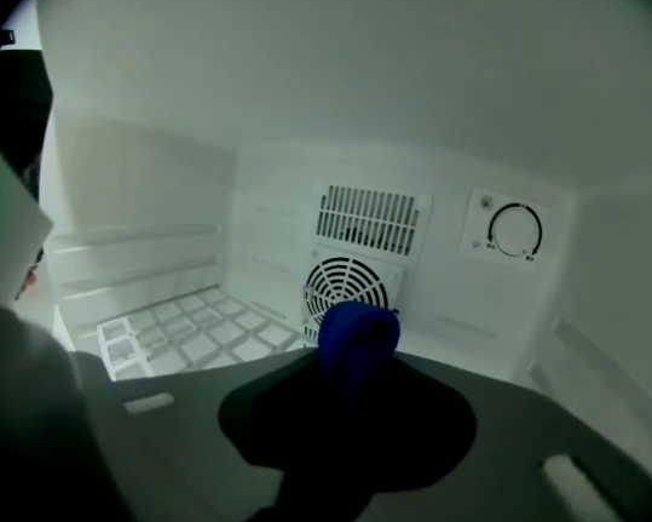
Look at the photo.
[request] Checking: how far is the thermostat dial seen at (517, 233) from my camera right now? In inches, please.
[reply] 3.6 in
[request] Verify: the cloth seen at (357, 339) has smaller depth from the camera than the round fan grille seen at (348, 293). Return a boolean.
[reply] True
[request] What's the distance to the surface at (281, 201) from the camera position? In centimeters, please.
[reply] 18.3 cm
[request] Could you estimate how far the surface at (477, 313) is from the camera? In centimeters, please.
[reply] 11.7 cm
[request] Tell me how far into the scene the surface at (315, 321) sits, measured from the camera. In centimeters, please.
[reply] 18.5 cm
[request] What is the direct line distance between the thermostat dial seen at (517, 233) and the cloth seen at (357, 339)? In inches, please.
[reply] 5.4 in
